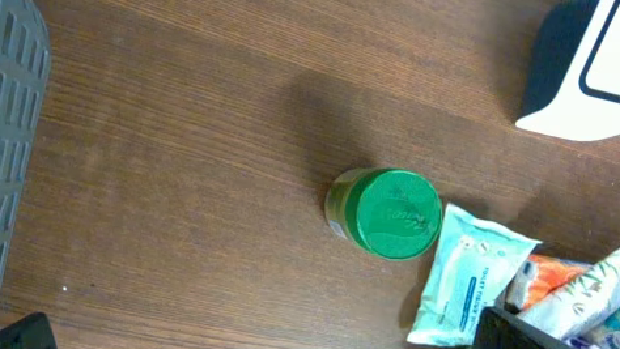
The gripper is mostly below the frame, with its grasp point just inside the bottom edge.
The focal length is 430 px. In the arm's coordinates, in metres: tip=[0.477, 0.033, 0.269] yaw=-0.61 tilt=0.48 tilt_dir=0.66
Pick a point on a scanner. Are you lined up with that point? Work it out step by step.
Scanner: at (607, 58)
Going straight down, the gripper lands at: (218, 222)
Offset right in the image ≈ 0.307 m
Offset up in the image ≈ 0.138 m
Image right, in the arm's axes = (cos(yaw), sin(yaw)) = (cos(-0.61), sin(-0.61)) = (0.820, -0.573)
Image up, in the arm's axes = (-sin(yaw), cos(yaw)) = (0.573, 0.820)
Move = offset right * image right + offset up * image up = 0.307 * (0.820, -0.573) + 0.138 * (0.573, 0.820) = (0.331, -0.063) m
Goal = tip + move = (0.477, 0.033) + (0.331, -0.063) = (0.808, -0.030) m
Distance to move = sqrt(0.331^2 + (-0.063)^2) = 0.337 m
Lined up (within 0.02 m)? 0.337 >= 0.02, so no
